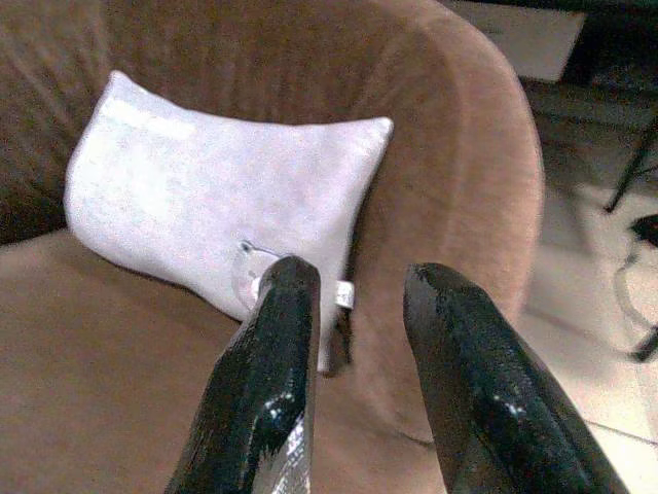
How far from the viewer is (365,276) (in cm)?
40.3

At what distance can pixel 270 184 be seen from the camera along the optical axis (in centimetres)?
41.2

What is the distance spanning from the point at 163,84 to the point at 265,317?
598mm

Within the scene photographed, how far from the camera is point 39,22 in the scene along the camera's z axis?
559 mm

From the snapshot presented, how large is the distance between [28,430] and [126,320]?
5.32 inches

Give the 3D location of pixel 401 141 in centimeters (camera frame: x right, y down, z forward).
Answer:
(6.8, -9.6, 39.6)

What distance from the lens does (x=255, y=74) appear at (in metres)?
0.537

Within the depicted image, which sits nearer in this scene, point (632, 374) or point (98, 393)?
point (98, 393)

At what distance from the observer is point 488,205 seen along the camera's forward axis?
328 millimetres

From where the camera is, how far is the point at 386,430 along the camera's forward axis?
1.351 feet

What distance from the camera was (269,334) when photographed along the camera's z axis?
0.064 metres

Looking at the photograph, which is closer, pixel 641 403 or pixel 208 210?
pixel 208 210

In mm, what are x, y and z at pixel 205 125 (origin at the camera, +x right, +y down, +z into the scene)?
(-140, -132, 471)

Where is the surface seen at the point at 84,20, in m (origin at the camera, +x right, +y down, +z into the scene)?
(-0.334, -0.304, 0.571)

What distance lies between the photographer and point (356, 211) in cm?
41.6

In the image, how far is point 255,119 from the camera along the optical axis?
549mm

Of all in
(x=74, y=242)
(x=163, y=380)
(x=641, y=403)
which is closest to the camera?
(x=163, y=380)

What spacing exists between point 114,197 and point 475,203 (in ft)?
1.309

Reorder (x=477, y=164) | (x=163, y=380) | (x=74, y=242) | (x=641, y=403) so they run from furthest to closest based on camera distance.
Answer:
(x=641, y=403), (x=74, y=242), (x=163, y=380), (x=477, y=164)

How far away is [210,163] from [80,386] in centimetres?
26.0

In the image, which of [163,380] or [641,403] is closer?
[163,380]

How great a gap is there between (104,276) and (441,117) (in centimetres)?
45.5

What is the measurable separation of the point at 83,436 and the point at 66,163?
405 mm
